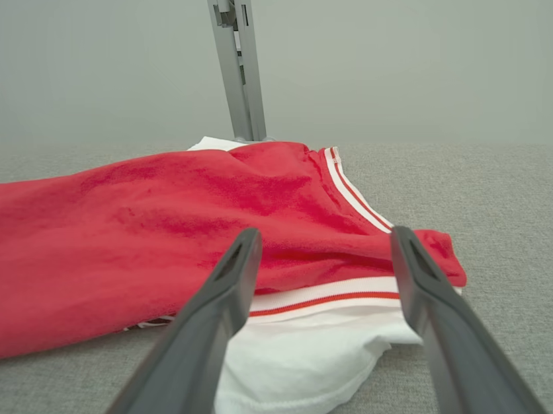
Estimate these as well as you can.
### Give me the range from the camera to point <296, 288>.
roughly 0.193 meters

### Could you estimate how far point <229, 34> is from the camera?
roughly 0.649 meters

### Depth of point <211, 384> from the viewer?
roughly 0.070 meters

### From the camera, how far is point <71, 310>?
roughly 0.194 meters

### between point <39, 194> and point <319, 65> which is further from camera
point <319, 65>

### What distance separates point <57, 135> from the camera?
roughly 0.845 meters

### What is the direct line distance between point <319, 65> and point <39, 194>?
roughly 0.535 meters

